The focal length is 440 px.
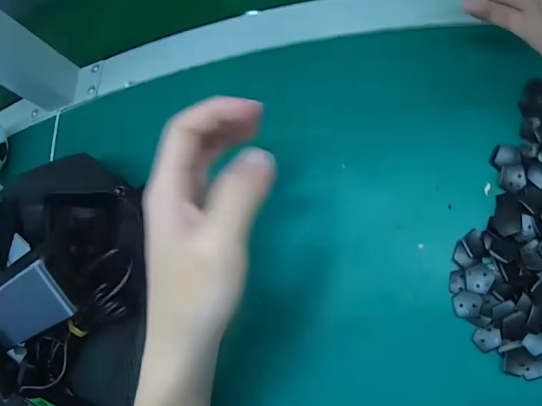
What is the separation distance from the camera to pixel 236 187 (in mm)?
199

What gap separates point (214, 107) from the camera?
0.693ft

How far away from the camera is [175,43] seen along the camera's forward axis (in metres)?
0.373

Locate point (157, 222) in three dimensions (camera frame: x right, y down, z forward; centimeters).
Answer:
(-5.4, 0.8, 20.5)

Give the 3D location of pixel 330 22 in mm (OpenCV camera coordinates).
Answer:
(38, -142, 326)

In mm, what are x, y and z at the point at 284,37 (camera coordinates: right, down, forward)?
(4, -131, 335)

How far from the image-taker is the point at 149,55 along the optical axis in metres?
0.377

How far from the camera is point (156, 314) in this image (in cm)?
20.9

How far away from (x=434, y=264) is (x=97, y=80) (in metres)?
0.339

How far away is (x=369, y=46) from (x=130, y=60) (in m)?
0.217

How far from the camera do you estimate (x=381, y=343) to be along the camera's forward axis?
0.259 m

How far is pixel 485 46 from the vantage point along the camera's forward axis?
28.1 centimetres

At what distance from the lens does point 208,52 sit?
1.163 feet

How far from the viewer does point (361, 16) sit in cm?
31.8
